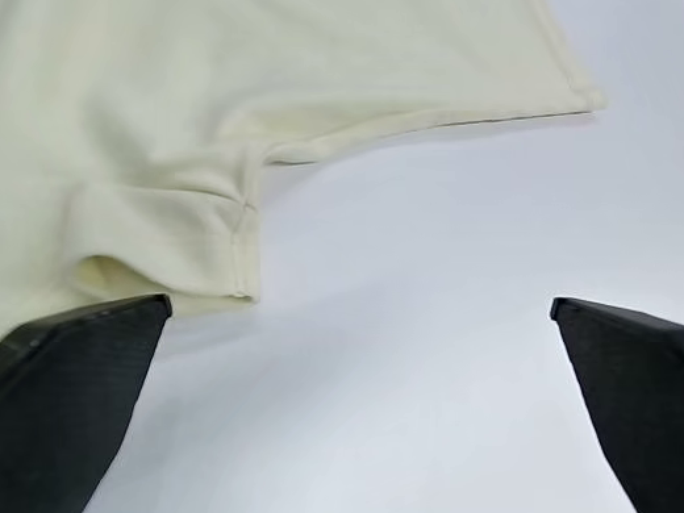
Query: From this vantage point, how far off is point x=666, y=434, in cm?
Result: Point x=666, y=434 sits about 6.0 centimetres away.
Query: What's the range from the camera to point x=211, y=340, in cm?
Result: The camera is 17.4 centimetres from point x=211, y=340.
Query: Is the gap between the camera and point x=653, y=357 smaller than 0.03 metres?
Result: no
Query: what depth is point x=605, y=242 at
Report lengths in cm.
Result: 23.8 centimetres or so.
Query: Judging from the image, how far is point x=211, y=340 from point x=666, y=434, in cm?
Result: Approximately 15.7 centimetres.
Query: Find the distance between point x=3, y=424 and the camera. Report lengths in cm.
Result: Estimated at 5.5 centimetres.
